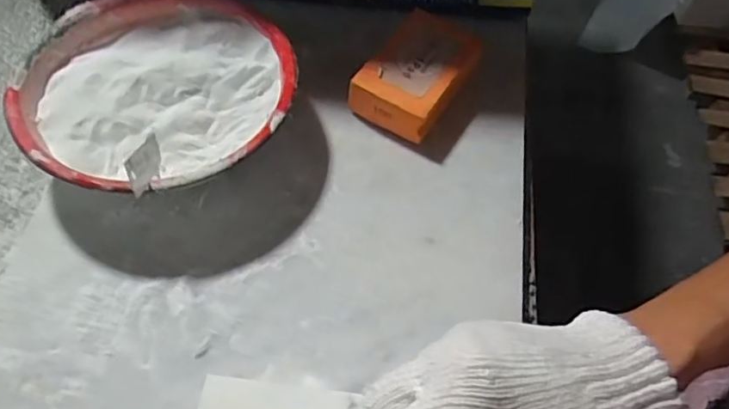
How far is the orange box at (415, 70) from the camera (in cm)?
43.4
